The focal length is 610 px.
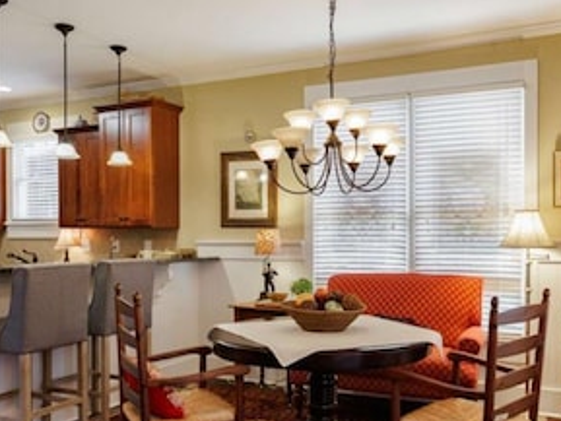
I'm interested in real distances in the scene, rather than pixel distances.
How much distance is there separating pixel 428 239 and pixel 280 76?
72.6 inches

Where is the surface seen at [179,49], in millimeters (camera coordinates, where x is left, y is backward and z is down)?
(792, -4927, -1280)

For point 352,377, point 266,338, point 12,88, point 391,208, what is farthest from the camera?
point 12,88

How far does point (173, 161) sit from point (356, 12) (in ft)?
7.76

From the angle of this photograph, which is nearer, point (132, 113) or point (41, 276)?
point (41, 276)

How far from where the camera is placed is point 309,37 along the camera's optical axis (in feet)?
14.9

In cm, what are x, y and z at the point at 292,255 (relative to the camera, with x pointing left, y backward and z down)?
(-11, -512, 37)

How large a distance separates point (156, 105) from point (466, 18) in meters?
2.72

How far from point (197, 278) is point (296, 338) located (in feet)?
8.74

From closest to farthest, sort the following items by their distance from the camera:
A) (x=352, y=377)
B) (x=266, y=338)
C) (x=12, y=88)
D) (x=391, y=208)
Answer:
(x=266, y=338), (x=352, y=377), (x=391, y=208), (x=12, y=88)

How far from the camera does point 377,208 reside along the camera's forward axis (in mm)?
4803

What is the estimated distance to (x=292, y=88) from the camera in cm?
514

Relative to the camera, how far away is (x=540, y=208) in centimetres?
417

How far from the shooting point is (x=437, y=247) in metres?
4.57

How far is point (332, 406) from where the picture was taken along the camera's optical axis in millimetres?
3136

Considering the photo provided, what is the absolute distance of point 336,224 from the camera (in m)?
4.95

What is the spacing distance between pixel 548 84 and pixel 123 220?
3.66 meters

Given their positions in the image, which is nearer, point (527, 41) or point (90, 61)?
point (527, 41)

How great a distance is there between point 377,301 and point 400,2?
206 centimetres

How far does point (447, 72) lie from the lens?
14.8ft

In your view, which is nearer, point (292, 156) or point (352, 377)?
point (292, 156)

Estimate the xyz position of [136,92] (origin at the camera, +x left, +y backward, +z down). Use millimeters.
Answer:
(1370, -5988, -1140)

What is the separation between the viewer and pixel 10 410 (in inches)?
146
